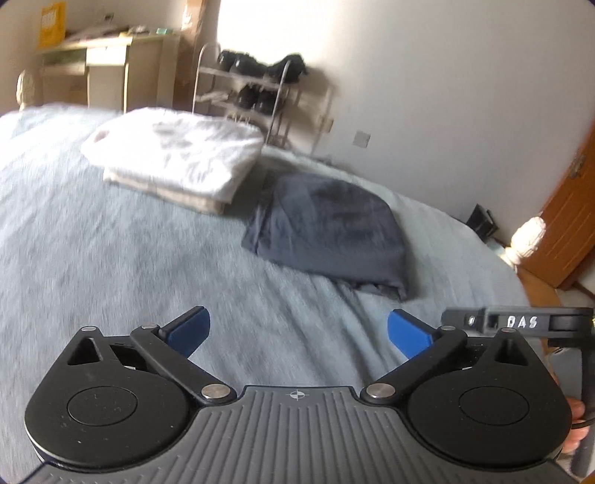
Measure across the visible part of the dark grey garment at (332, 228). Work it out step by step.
Actual span ≈ 24.8 cm
Edges: (257, 204), (405, 253)
Span in the image = √((405 − 257)² + (253 − 204)²) = 156 px
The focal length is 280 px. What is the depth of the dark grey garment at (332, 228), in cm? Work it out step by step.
Depth = focal length × actual span ÷ span in the image = 280 × 24.8 ÷ 156 = 44.5 cm
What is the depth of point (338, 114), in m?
1.411
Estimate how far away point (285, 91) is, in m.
1.275
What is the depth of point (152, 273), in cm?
30.0
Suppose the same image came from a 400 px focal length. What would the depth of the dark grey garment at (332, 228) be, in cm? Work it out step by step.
Depth = focal length × actual span ÷ span in the image = 400 × 24.8 ÷ 156 = 63.6 cm
